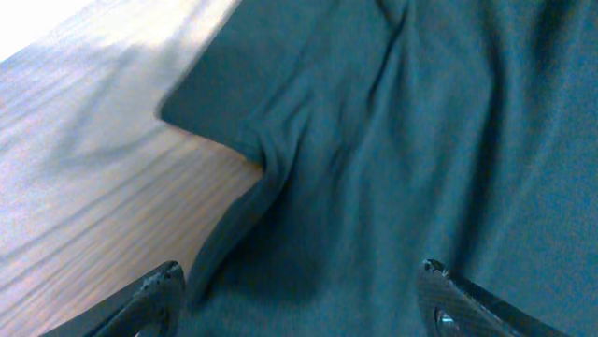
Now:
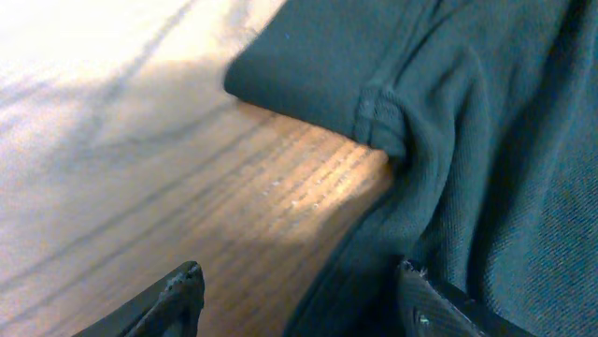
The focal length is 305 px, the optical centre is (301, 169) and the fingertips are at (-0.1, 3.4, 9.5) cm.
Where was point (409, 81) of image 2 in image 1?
[273, 114]
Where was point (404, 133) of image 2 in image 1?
[259, 149]
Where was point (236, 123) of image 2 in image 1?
[167, 139]
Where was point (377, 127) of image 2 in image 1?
[244, 147]
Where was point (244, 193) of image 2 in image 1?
[173, 186]
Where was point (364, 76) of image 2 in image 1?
[248, 109]
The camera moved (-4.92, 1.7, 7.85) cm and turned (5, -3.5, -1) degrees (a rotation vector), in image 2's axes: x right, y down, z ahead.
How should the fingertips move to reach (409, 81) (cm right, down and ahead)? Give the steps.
Match in image 1: (273, 114)
Lens distortion: small
Without the rotation = (273, 114) rotated by (-5, 3.5, 1) degrees = (293, 141)
Parallax in x = 293 - 409 = -116 px
Pixels from centre = 293 - 301 = -8 px
Depth = (focal length × move right - pixels from centre × move ahead) / parallax = (305 × (-4.92) - (-8) × 7.85) / (-116) = (-1500.6 - (-62.8)) / (-116) = -1437.8 / (-116) = 12.4 cm
Right of the camera = (x - centre x) × depth / focal length = (409 - 301) × 12.4 / 305 = 4.4 cm
Down from the camera = (y - centre y) × depth / focal length = (81 - 169) × 12.4 / 305 = -3.6 cm
From the fingertips = (right, down, depth) - fingertips = (4.4, -3.6, 12.4) - (-0.1, 3.4, 9.5) = (4.5, -7.0, 2.9) cm
Between the fingers? no
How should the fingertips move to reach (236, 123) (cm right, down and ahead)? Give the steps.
Match in image 1: (167, 139)
Lens distortion: small
Without the rotation = (167, 139) rotated by (-5, 3.5, 1) degrees = (190, 164)
Parallax in x = 190 - 236 = -46 px
Pixels from centre = 190 - 301 = -111 px
Depth = (focal length × move right - pixels from centre × move ahead) / parallax = (305 × (-4.92) - (-111) × 7.85) / (-46) = (-1500.6 - (-871.35)) / (-46) = -629.25 / (-46) = 13.7 cm
Right of the camera = (x - centre x) × depth / focal length = (236 - 301) × 13.7 / 305 = -2.9 cm
Down from the camera = (y - centre y) × depth / focal length = (123 - 169) × 13.7 / 305 = -2.1 cm
From the fingertips = (right, down, depth) - fingertips = (-2.9, -2.1, 13.7) - (-0.1, 3.4, 9.5) = (-2.8, -5.5, 4.2) cm
Between the fingers? no
